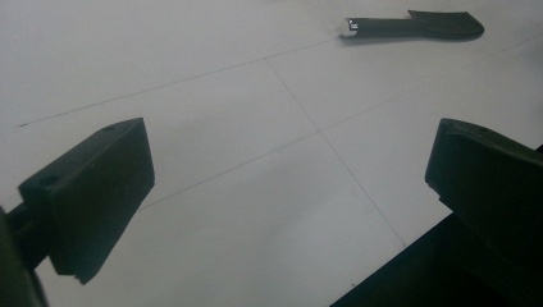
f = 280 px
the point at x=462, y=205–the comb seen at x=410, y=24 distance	12 in.
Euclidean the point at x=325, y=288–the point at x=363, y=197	3 in.
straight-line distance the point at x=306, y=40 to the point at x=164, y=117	7 in.
